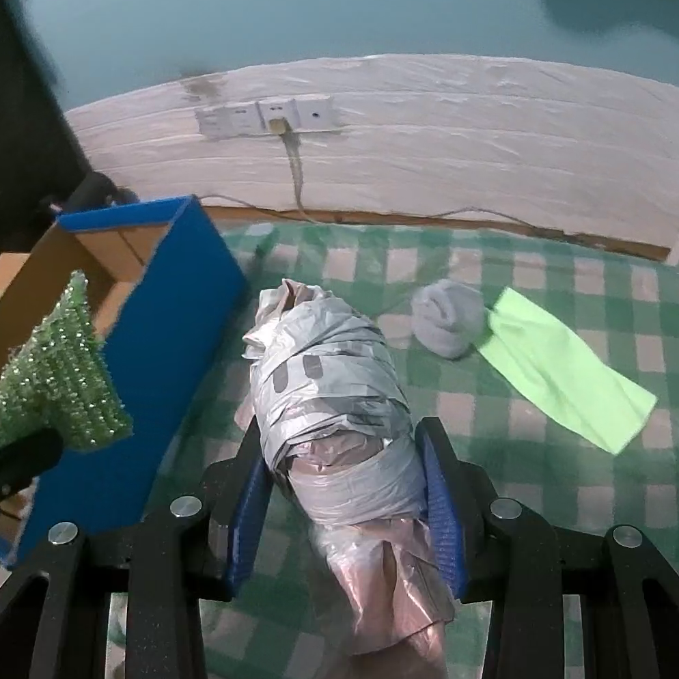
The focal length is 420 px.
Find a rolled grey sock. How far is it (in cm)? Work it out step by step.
Position in the image: (449, 318)
Endpoints: (411, 319), (486, 319)
Span in pixels = 486 - 411 = 75 px
Physical span ≈ 6.1 cm
Distance = focal length × physical span / span in pixels = 420 × 6.1 / 75 = 34.2 cm
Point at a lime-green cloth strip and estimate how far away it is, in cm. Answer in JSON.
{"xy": [561, 366], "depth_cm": 30.6}
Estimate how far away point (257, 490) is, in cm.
8.7
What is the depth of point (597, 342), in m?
0.320
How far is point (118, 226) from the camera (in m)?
0.370
